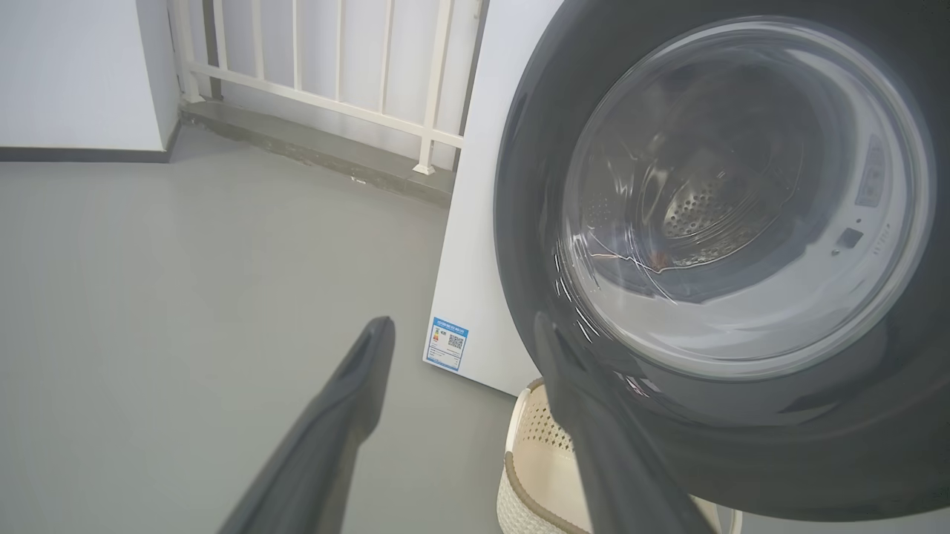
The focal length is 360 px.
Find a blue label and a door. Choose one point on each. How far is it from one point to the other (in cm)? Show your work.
Blue label: pixel (448, 343), depth ≈ 63.8 cm
Door: pixel (741, 199), depth ≈ 43.4 cm
Gap in the image plane ≈ 43.3 cm
Depth gap = 63.8 - 43.4 = 20.4 cm
Total distance = √(gap in the image plane² + depth gap²) = √(43.3² + 20.4²) = 47.9 cm
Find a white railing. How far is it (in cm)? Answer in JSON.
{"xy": [340, 104], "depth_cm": 123.1}
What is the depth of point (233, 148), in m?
1.33
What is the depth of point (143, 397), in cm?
51.5
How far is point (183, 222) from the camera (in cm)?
90.3
